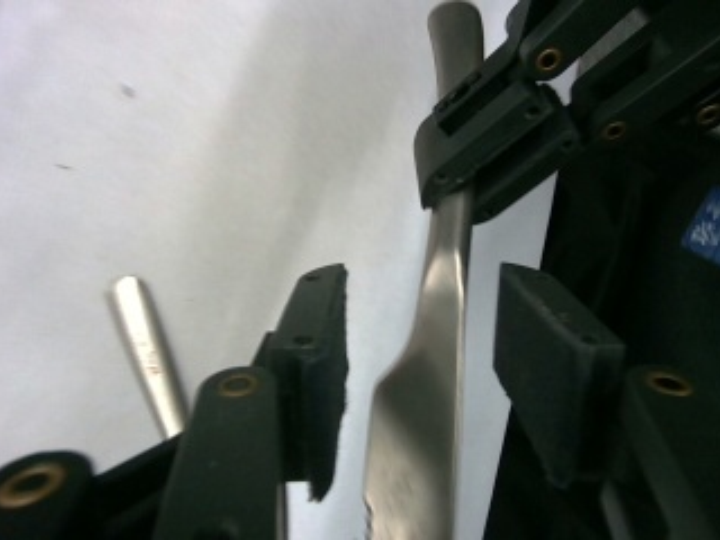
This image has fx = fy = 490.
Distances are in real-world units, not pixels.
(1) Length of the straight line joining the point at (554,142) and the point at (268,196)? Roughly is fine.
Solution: approximately 5 inches
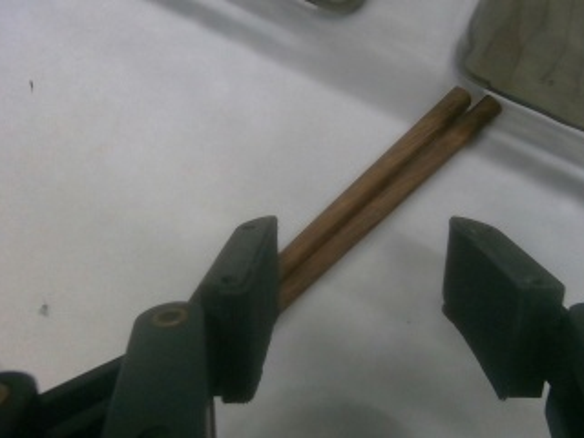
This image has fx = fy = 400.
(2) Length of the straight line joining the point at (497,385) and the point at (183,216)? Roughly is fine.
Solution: approximately 4 inches
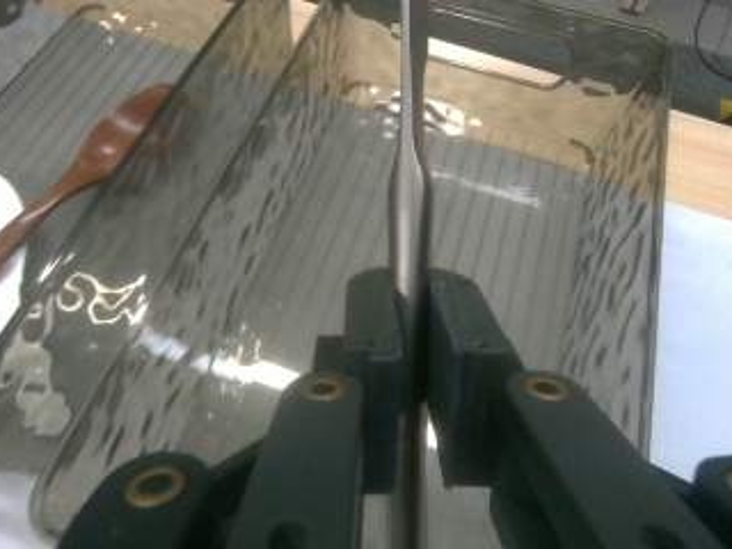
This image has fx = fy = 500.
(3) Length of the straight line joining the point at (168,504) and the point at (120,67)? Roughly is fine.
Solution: approximately 12 inches
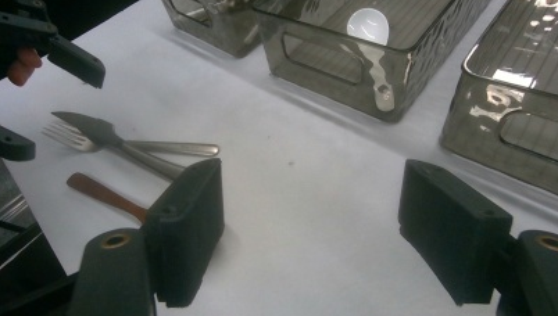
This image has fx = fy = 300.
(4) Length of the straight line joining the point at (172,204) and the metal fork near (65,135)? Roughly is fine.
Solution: approximately 13 inches
